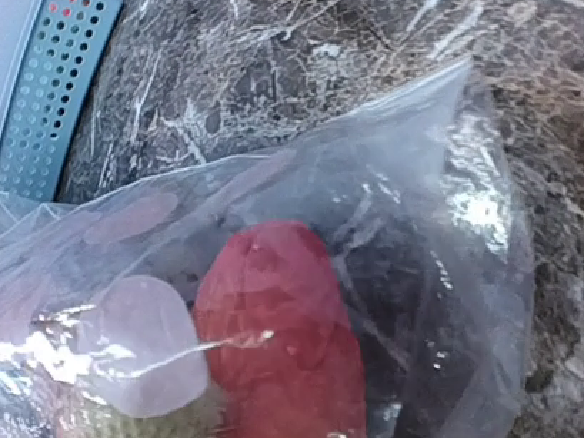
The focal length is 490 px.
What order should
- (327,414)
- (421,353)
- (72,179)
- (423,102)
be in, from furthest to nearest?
(72,179) > (423,102) > (421,353) > (327,414)

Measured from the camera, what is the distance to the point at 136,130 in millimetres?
332

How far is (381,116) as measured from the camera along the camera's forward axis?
0.489ft

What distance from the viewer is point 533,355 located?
3.94 inches

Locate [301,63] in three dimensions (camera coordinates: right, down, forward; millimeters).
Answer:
(3, -62, 190)

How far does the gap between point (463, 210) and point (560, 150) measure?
0.030 m

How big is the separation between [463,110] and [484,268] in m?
0.044

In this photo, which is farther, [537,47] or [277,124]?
[277,124]

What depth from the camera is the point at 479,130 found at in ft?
0.399

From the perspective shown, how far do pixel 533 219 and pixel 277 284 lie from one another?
62 mm

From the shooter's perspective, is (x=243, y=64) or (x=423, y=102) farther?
(x=243, y=64)

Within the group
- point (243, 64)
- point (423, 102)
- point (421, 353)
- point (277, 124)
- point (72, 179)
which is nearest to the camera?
point (421, 353)

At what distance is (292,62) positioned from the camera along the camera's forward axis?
0.195 meters

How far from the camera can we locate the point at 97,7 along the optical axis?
0.434 metres

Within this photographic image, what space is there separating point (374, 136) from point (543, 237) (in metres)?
0.062

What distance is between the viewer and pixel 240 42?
0.768 feet

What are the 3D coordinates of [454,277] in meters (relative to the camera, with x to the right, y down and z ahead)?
(0.041, 0.015, 0.118)

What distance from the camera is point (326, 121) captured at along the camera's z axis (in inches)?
6.74

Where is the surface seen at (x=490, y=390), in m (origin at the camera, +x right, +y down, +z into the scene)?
(0.047, 0.041, 0.105)

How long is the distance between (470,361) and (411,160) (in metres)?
0.058

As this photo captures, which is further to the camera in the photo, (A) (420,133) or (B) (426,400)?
(A) (420,133)

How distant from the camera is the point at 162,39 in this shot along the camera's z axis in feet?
1.084
